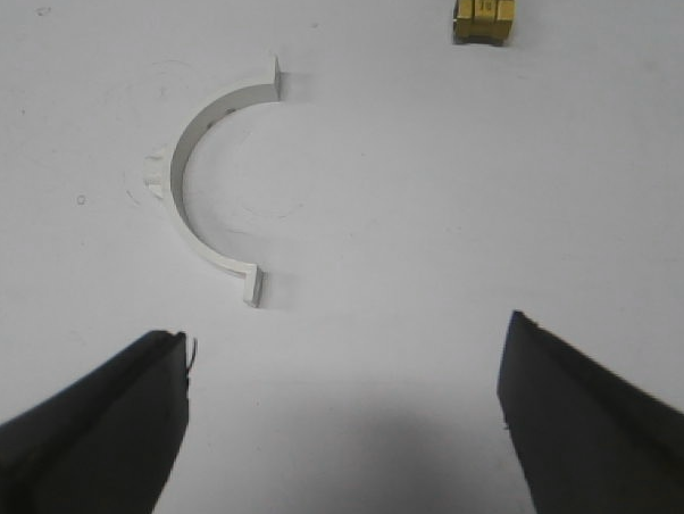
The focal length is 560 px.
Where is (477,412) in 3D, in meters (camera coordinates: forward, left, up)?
(0.302, -0.072, -0.083)

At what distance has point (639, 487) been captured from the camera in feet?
0.244

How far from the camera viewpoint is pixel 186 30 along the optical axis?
1.194 ft

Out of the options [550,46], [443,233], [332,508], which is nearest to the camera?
[332,508]

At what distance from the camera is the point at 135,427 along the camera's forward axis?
0.093m

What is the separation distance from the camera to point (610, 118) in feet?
1.109

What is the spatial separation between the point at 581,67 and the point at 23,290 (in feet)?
1.186

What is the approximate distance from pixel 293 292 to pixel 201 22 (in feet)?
0.631

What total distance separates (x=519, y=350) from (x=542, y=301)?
0.216 meters

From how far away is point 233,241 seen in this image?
329 millimetres

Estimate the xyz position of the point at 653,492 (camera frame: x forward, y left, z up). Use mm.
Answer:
(72, -39, -30)

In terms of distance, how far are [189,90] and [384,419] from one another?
0.233 meters

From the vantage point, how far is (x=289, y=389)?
0.308 metres

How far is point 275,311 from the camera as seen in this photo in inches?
12.54

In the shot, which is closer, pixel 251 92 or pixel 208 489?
pixel 208 489

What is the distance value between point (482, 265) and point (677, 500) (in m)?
0.257

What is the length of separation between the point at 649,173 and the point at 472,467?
0.649 ft

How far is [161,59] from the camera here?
0.359 metres

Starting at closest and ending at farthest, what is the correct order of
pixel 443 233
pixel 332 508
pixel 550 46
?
pixel 332 508 → pixel 443 233 → pixel 550 46

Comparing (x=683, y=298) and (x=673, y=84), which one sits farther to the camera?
(x=673, y=84)

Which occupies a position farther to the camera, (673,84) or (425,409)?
(673,84)

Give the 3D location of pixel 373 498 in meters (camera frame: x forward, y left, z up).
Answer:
(0.294, -0.016, -0.124)

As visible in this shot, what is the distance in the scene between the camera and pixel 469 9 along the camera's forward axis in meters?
0.335
